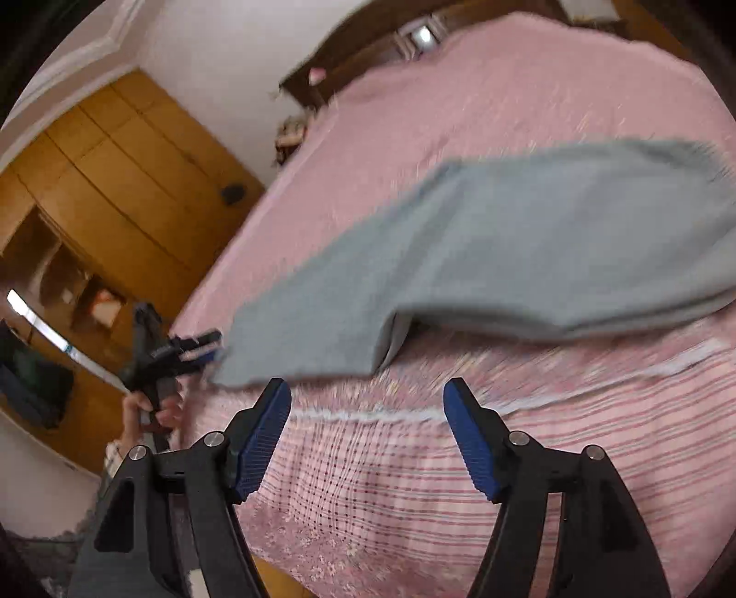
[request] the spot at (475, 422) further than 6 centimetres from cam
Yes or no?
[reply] yes
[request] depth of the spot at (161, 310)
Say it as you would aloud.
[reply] one hundred forty centimetres
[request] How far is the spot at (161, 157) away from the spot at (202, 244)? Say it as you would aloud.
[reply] eighty-two centimetres
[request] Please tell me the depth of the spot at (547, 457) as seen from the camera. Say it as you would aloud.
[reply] seven centimetres
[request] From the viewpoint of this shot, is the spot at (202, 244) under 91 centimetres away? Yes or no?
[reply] no
